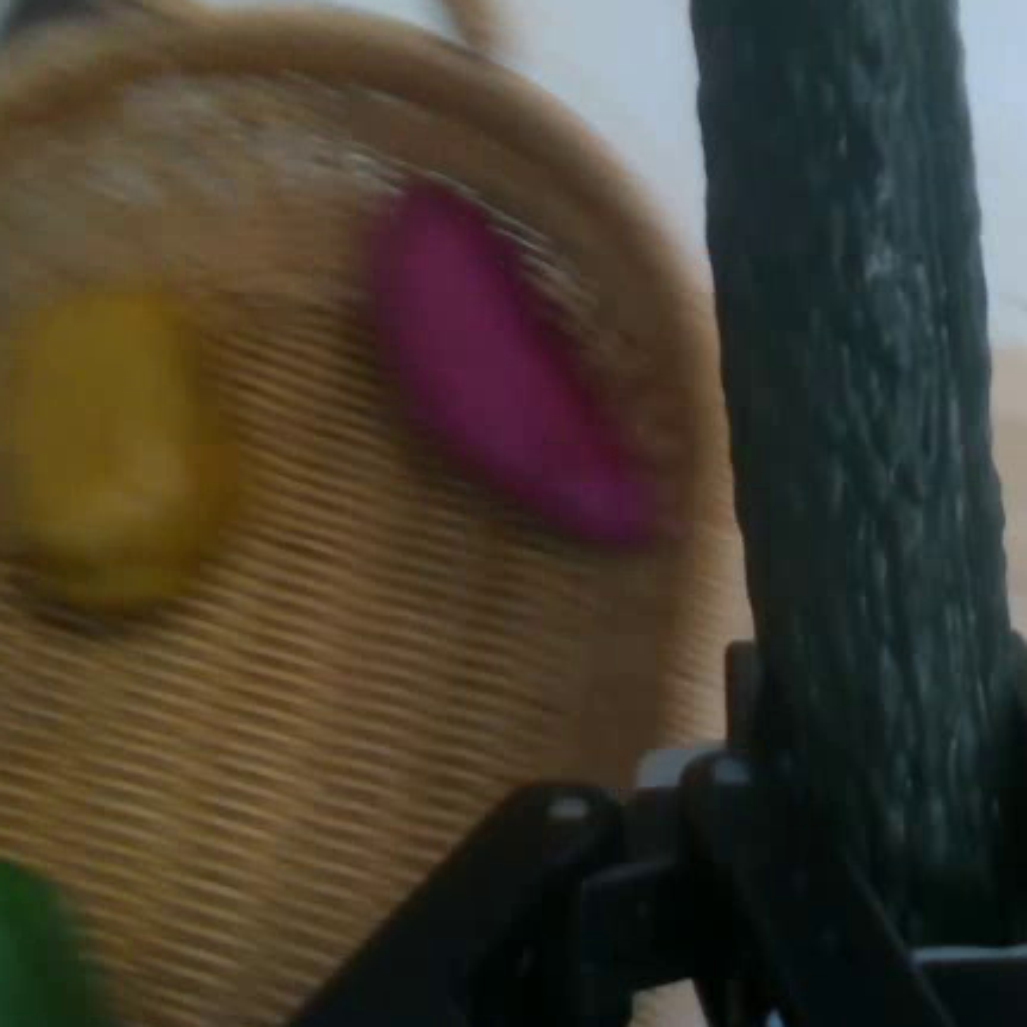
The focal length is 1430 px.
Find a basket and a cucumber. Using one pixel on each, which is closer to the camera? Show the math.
Basket: at (284, 697), depth ≈ 37.9 cm
Cucumber: at (854, 388), depth ≈ 13.9 cm
Compare the depths: 13.9 < 37.9
Closer: cucumber
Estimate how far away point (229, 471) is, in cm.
37.8
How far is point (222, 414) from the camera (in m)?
0.385
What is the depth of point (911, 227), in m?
0.139
